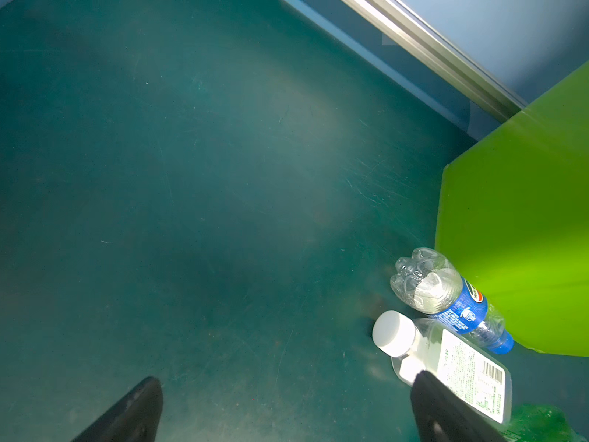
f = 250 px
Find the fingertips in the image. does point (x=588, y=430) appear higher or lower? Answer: Point (x=588, y=430) is lower in the image.
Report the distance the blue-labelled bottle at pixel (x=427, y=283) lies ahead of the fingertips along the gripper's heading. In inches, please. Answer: 5.6 inches more.
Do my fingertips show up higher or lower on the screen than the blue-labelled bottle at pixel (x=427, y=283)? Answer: The fingertips are lower in the image.
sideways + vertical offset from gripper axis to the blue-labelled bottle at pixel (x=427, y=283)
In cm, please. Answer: You'd move 14.9 centimetres to the right and 6.2 centimetres down.
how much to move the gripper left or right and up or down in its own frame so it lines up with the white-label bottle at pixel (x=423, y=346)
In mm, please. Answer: The sideways and vertical offset from the gripper's axis to the white-label bottle at pixel (x=423, y=346) is 136 millimetres to the right and 104 millimetres down.
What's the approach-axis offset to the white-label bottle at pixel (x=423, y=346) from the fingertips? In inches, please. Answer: I'd say 4.2 inches.
